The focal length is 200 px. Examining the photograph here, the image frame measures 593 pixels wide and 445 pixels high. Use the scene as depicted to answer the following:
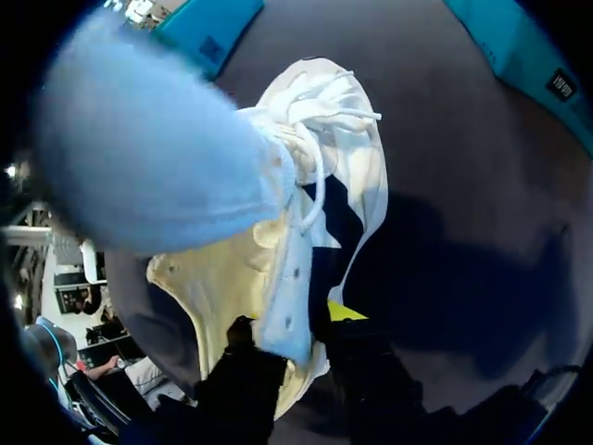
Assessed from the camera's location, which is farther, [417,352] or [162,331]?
[162,331]

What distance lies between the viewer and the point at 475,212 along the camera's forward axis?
12.2 cm

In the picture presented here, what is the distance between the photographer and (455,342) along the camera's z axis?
0.12 m

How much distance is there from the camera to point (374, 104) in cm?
15.0

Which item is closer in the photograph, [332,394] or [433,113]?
[433,113]

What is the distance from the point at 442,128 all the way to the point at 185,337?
42.7 centimetres

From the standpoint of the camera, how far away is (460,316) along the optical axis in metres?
0.12

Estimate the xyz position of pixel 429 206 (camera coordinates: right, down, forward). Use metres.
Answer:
(0.098, -0.018, 0.137)

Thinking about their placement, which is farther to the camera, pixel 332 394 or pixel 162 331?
pixel 162 331

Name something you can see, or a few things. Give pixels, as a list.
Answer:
- white shoe [324, 158]

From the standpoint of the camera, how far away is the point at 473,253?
122 millimetres

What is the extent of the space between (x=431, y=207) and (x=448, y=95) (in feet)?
0.41

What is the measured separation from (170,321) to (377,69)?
45.9 centimetres

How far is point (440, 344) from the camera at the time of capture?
0.13 meters

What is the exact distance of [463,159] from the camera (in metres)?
0.12

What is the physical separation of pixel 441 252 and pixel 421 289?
0.04 metres

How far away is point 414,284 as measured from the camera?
0.14 meters

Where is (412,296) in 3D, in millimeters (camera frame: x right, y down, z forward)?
(86, 57, 139)
